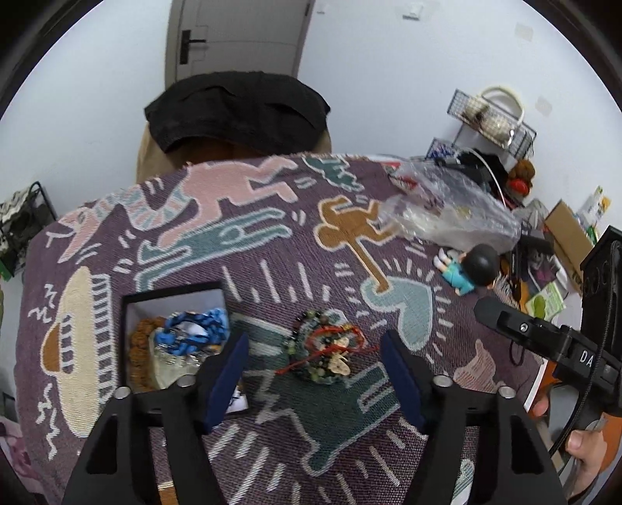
I'd like to know the distance between the point at (355, 108) and the point at (379, 288). I need it in mm.
Answer: Just about 1102 mm.
How far from the point at (158, 318) is the point at (359, 133) in mm?
Answer: About 1186 mm, straight-line.
How distant is the point at (183, 370) from the point at (367, 131) in mm?
Answer: Roughly 1180 mm.
Work out how far the point at (367, 131) is from the camera's viewpoint. I need it in mm.
Answer: 995 mm, roughly.
what depth is the point at (379, 288) at
I need it in mm.
Answer: 302 mm.
